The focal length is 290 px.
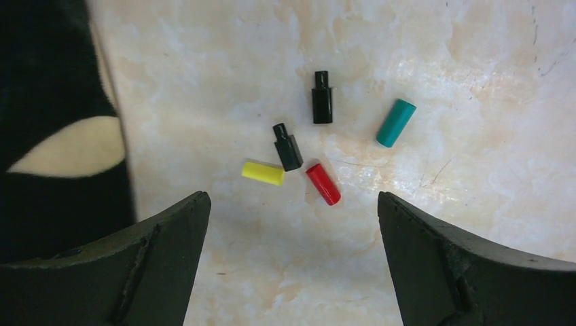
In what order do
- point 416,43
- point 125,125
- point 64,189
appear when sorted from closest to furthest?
1. point 416,43
2. point 64,189
3. point 125,125

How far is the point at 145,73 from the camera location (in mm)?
219

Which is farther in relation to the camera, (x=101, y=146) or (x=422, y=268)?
(x=101, y=146)

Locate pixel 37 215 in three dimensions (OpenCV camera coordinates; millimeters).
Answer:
(-166, 34, 189)

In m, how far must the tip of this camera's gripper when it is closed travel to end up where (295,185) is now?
0.076

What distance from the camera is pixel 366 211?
8.71 inches

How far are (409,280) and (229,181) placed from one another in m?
0.161

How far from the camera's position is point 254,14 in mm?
189

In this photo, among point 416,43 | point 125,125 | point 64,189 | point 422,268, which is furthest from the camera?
point 125,125

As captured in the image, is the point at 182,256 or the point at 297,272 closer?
the point at 182,256

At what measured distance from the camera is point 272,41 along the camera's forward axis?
0.631ft

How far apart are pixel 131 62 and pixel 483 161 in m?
0.259

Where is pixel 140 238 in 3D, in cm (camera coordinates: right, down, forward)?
(-4.5, 2.2, 8.6)

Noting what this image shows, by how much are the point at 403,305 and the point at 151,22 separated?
0.229 meters

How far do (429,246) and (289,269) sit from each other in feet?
0.594

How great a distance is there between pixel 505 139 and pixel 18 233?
0.315 meters

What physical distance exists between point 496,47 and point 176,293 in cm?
20.7

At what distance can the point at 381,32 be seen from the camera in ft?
0.584

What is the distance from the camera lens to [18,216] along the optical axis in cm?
18.1

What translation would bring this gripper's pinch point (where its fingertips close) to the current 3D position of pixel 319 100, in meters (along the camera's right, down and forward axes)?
(0.017, -0.059, 0.040)

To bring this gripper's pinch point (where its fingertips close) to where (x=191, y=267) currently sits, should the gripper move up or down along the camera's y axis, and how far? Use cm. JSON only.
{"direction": "down", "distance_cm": 2.5}

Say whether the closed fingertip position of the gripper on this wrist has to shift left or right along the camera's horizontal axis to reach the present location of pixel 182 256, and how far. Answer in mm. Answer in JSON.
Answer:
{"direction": "left", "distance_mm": 43}

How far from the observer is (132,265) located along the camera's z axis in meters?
0.078

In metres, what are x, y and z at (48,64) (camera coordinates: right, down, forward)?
(-0.156, -0.063, 0.185)

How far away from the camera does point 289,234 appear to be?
24.2cm

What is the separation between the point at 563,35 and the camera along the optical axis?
16.0 centimetres
